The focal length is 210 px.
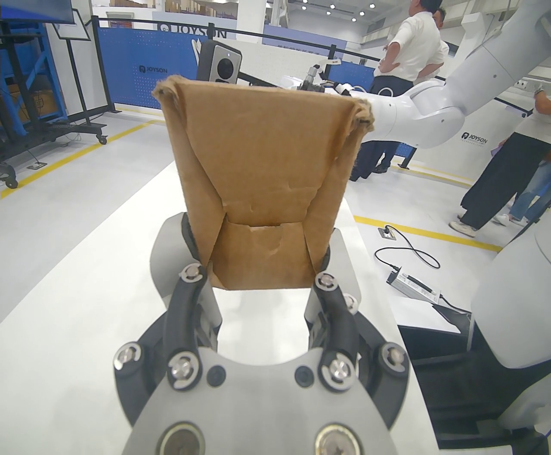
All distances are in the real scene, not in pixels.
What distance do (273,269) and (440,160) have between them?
159.76 inches

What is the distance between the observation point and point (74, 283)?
0.303 meters

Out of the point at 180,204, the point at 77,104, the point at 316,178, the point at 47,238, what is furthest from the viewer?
the point at 77,104

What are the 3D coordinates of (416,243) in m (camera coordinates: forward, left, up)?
(1.609, -1.228, -0.098)

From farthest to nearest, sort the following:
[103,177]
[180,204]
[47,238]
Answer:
[103,177] → [47,238] → [180,204]

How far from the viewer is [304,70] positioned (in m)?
2.361

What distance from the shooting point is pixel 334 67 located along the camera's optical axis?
2335 mm

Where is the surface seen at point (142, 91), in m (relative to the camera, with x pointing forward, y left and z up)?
(2.755, 1.684, 1.944)

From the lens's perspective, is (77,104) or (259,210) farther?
(77,104)

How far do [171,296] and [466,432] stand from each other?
958 millimetres

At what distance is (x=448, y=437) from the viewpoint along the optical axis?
51.0cm

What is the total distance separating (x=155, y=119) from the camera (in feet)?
9.608

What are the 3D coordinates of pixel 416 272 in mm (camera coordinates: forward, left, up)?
(1355, -1033, -278)

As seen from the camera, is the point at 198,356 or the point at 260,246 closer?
the point at 198,356

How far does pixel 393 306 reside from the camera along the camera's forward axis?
2.278ft

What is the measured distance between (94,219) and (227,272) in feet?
5.001

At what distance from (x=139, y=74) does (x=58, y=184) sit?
210.4 centimetres

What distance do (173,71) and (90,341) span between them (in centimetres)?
331.3

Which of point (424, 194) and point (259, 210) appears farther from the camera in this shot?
point (424, 194)

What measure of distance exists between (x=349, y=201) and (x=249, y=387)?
2.143 m

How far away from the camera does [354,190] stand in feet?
7.177

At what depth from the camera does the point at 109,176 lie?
1622 millimetres

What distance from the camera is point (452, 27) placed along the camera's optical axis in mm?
3643
